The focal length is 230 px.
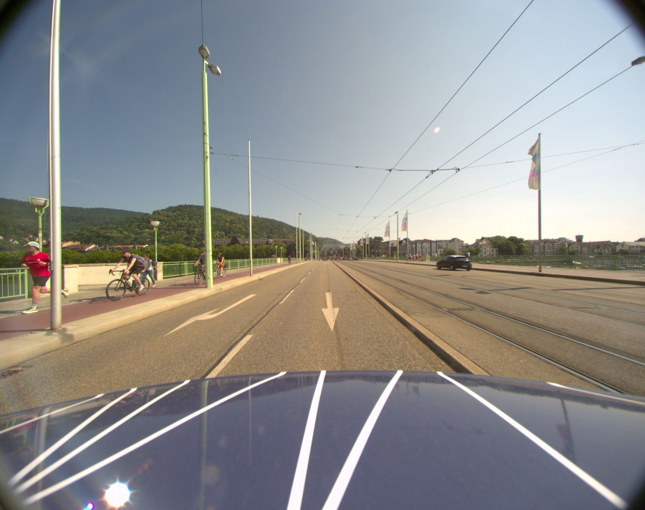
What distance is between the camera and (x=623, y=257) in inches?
599

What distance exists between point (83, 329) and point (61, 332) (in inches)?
13.0

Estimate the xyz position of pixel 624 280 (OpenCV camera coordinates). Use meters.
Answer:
(15.42, 1.15, 11.59)

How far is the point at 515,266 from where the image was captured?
74.6 ft

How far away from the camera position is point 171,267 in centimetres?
1472

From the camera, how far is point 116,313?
636cm

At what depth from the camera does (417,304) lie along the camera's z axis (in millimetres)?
6954

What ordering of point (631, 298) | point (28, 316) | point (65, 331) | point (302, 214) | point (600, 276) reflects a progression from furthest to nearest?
point (302, 214), point (600, 276), point (631, 298), point (28, 316), point (65, 331)

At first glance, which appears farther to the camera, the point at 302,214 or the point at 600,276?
the point at 302,214

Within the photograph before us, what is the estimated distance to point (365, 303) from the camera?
7.63m

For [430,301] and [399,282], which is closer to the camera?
[430,301]

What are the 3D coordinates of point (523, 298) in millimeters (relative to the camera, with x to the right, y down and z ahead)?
(6697, 1364, 7600)

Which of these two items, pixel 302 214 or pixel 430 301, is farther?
pixel 302 214

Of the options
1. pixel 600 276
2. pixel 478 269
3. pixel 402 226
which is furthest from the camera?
pixel 402 226

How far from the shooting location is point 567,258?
18.8 m

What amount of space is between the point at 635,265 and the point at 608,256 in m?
1.53

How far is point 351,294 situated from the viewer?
31.0 feet

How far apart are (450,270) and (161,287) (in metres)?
23.7

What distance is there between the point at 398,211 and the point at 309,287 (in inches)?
1636

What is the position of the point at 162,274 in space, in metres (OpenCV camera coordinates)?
(-9.71, 1.04, 13.60)

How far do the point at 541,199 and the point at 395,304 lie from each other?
1707cm

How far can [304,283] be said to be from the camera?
13664 mm

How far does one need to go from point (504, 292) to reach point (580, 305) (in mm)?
2296
